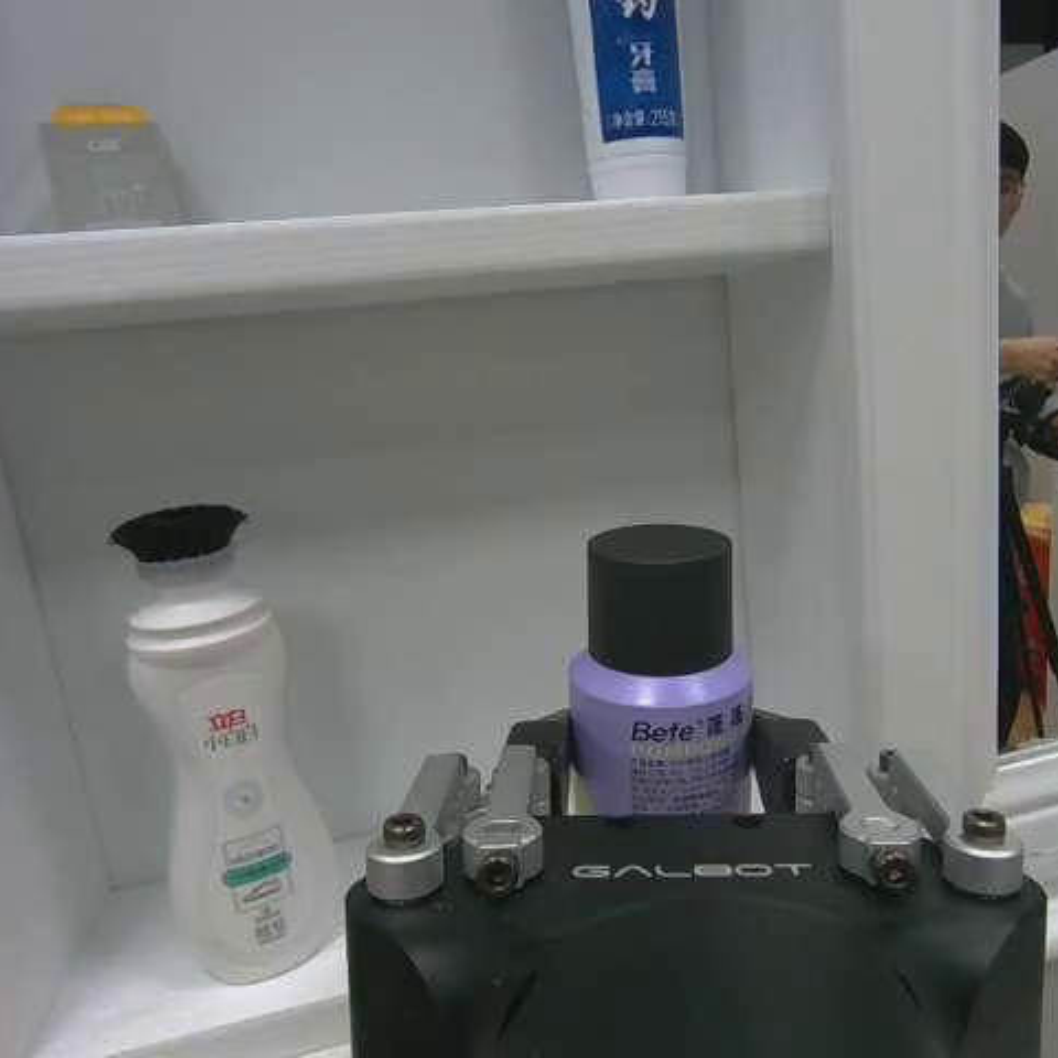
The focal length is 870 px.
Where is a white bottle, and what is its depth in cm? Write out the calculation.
Location: (214, 776)
Edges: (180, 508), (272, 975)
Span in the image = √((272 - 180)² + (975 - 508)²) = 476 px
Physical span ≈ 14.6 cm
Distance = focal length · physical span / span in the image = 870 · 14.6 / 476 = 26.7 cm
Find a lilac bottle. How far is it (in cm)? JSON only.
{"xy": [657, 702], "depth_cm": 17.6}
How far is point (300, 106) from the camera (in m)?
0.29
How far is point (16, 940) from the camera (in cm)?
25.3
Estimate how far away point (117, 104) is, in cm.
25.2
